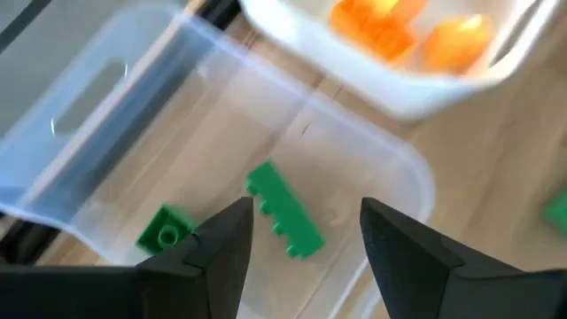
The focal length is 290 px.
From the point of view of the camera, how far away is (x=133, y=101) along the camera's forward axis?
0.665 ft

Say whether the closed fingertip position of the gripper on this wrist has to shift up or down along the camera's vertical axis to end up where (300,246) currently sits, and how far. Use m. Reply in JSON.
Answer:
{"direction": "down", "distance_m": 0.033}

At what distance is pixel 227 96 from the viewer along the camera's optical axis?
233 mm

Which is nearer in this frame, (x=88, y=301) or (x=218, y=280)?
(x=88, y=301)

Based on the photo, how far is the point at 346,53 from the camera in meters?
0.189

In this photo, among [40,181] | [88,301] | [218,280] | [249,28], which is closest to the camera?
[88,301]

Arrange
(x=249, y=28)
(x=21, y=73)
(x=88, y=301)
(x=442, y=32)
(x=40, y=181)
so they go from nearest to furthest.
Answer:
(x=88, y=301) < (x=40, y=181) < (x=442, y=32) < (x=249, y=28) < (x=21, y=73)

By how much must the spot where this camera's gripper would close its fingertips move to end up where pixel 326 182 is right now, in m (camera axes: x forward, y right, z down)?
(0.108, 0.021, -0.004)

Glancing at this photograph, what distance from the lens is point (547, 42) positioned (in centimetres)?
23.6

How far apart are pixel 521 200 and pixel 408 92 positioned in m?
0.124

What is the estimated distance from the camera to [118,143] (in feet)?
0.706

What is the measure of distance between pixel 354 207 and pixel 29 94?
147.7 centimetres

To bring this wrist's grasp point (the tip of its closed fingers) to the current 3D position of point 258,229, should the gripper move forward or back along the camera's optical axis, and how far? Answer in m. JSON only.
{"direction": "forward", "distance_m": 0.102}

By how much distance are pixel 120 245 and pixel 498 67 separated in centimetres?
26.9

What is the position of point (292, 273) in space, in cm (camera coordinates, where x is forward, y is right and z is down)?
(20.5, 0.5, 7.9)

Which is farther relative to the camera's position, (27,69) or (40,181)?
(27,69)

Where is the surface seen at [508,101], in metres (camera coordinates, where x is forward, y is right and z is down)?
(0.227, 0.179, -0.049)

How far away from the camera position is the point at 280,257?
0.680ft

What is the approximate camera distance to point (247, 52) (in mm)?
241

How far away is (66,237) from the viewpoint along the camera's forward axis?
0.215 meters

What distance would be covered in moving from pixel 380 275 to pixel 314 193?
0.417 feet

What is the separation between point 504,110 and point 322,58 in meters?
0.152

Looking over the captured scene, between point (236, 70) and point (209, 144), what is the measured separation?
2.63 inches

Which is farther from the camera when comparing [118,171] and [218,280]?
[118,171]

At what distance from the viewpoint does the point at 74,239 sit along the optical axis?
0.704ft

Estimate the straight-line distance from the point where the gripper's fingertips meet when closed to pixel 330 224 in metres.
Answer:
0.108

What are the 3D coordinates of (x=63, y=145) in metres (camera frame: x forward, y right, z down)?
(0.174, -0.136, -0.010)
